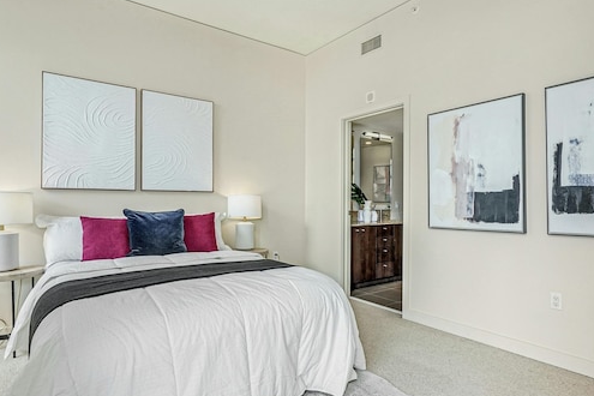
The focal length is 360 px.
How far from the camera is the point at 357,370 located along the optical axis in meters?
2.35

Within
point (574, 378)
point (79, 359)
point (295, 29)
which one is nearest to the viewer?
point (79, 359)

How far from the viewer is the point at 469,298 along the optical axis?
10.0ft

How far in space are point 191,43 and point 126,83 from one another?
882 millimetres

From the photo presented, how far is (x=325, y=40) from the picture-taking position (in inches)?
179

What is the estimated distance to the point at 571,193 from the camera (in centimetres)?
246

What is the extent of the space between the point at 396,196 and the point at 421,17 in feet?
11.1

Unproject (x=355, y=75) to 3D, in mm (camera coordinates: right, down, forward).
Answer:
(694, -1443, 4243)

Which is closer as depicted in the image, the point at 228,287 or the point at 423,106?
the point at 228,287

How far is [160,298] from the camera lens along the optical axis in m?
1.72

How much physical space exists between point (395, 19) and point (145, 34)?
260 cm

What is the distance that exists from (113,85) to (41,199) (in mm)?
1258

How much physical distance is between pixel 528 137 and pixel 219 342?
2.62 m

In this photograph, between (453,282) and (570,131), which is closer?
(570,131)

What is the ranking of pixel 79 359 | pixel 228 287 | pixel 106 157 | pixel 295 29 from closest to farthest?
pixel 79 359
pixel 228 287
pixel 106 157
pixel 295 29

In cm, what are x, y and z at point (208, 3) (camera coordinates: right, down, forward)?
(-90, -197, 368)

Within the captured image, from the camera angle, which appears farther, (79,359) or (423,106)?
(423,106)

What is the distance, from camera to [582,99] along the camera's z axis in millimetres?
2428

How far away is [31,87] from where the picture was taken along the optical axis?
3.17 metres

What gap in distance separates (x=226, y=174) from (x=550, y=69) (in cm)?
320

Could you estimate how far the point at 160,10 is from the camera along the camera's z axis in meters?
3.82

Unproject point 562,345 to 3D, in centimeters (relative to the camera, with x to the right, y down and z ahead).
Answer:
(188, 104, 249)

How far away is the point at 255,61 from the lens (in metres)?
4.52
